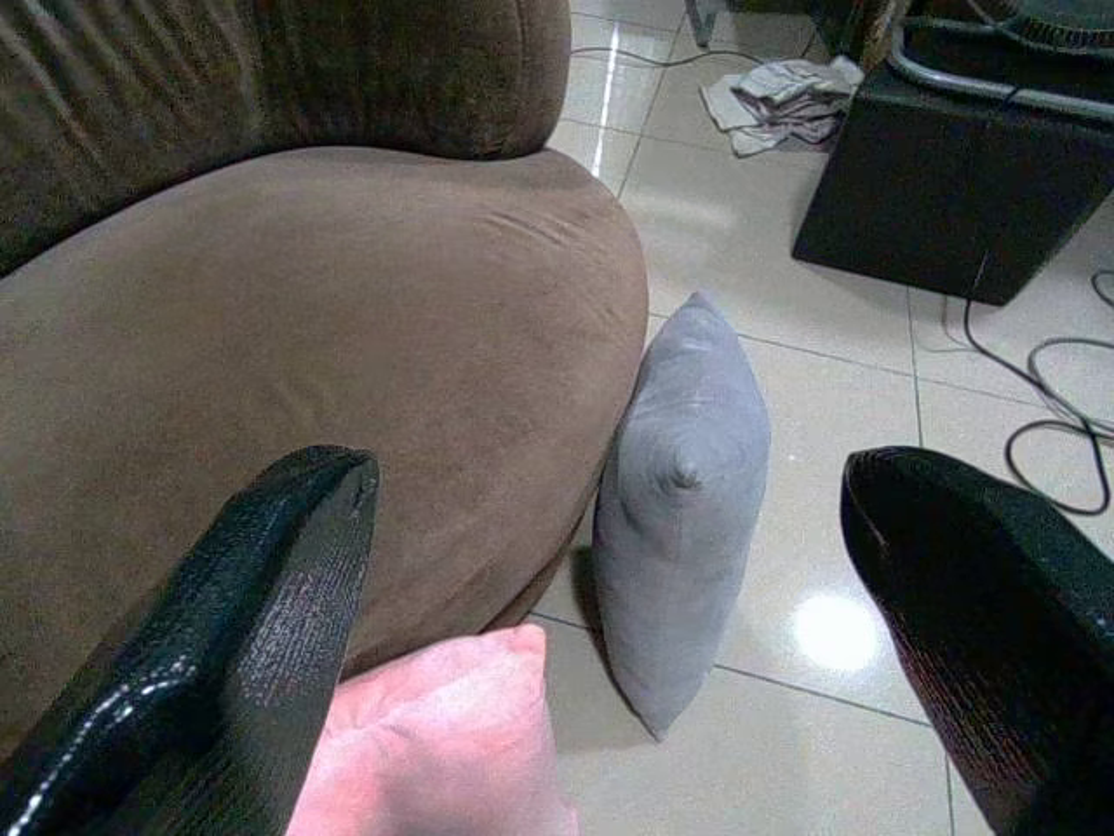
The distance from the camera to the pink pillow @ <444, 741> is 43.9 cm.
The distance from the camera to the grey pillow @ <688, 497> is 53.1 cm.
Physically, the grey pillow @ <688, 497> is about 41.0 cm in length.
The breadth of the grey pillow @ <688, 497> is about 13.6 cm.
